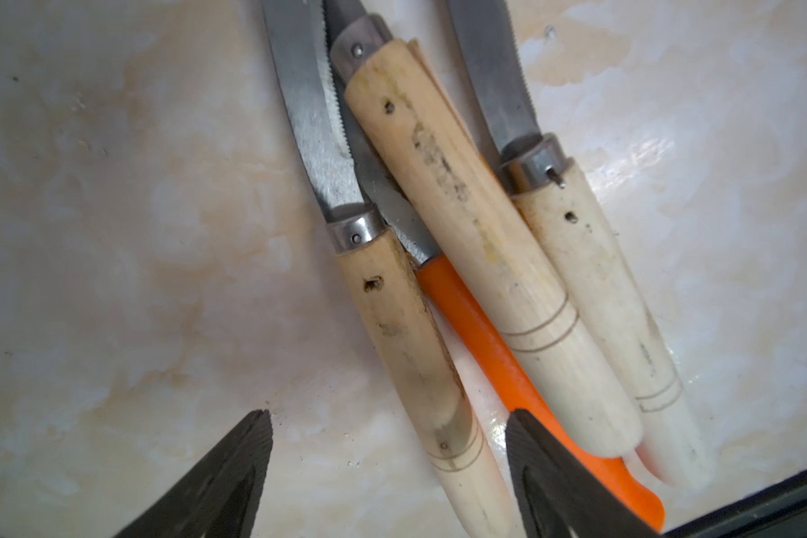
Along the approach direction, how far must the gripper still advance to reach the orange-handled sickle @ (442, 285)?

Around 23 mm to go.

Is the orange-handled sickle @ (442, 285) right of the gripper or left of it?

That's right.

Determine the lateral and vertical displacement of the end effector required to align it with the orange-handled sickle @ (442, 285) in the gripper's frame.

It's 19 mm to the right and 36 mm up in the gripper's frame.

